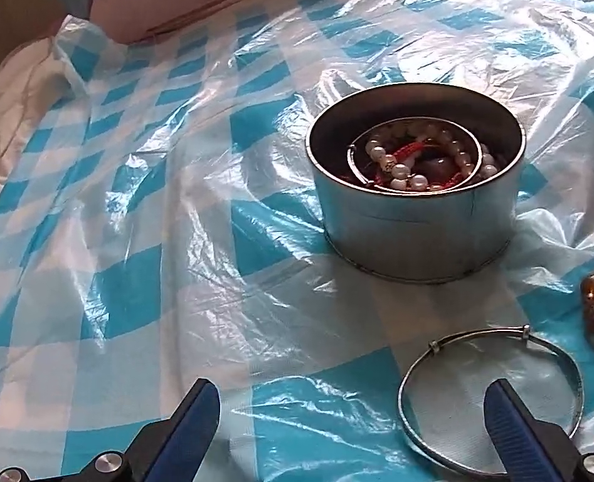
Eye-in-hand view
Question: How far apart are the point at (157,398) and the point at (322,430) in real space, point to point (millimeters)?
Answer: Approximately 83mm.

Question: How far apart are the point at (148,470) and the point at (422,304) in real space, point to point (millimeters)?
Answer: Approximately 119mm.

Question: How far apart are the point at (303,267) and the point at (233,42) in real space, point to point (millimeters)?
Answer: Approximately 488mm.

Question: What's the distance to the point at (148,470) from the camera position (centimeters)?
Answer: Approximately 7.0cm.

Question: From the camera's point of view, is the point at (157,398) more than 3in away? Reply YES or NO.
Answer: YES.

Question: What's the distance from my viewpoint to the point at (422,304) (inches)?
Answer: Approximately 5.9in.

